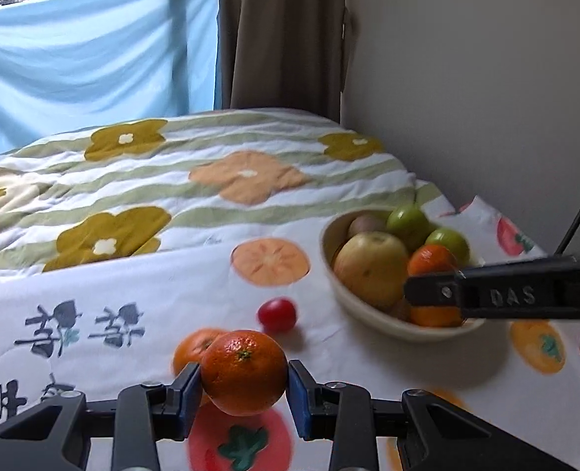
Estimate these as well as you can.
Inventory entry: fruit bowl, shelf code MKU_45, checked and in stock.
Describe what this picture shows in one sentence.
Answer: A black gripper is by a round orange item on a patterned tablecloth, with a small red item and a filled bowl nearby and a striped, flowered cloth behind.
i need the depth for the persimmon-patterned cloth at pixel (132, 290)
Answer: 0.343 m
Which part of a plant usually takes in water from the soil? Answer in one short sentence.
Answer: The roots usually take in water from the soil.
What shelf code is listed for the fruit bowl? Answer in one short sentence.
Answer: The shelf code is MKU_45.
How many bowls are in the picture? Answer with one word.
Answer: One
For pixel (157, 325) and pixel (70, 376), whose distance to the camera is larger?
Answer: pixel (157, 325)
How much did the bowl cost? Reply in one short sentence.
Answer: I can't tell what the bowl cost from this photo.
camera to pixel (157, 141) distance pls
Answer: 1.085 m
